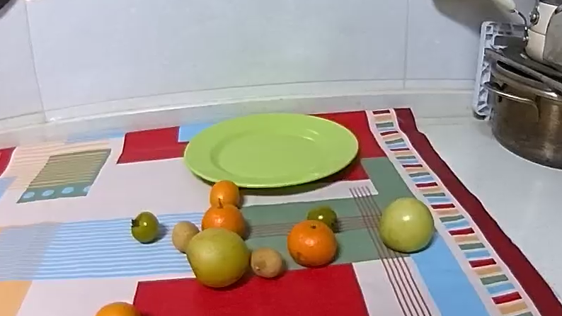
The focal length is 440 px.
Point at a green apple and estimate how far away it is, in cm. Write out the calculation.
Location: (408, 222)
Edges: (379, 224), (434, 224)
Size in pixels = 434 - 379 = 55 px
Real size ≈ 4.9 cm
Distance = focal length × real size / size in pixels = 440 × 4.9 / 55 = 39.2 cm
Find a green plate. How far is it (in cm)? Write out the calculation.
Location: (258, 151)
Edges: (184, 154), (357, 147)
Size in pixels = √((357 - 184)² + (154 - 147)²) = 173 px
Real size ≈ 21.9 cm
Distance = focal length × real size / size in pixels = 440 × 21.9 / 173 = 55.7 cm
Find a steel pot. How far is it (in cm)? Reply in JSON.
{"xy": [549, 129], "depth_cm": 51.6}
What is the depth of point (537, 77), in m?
0.502
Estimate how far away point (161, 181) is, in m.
0.515
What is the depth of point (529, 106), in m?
0.522
